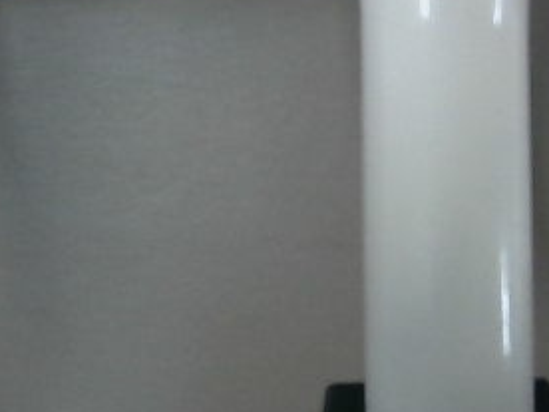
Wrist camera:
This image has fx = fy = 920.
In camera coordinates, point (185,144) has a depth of two hundred thirty-one millimetres.
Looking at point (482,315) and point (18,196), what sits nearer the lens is point (482,315).
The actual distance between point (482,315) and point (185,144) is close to one hundred twenty millimetres.
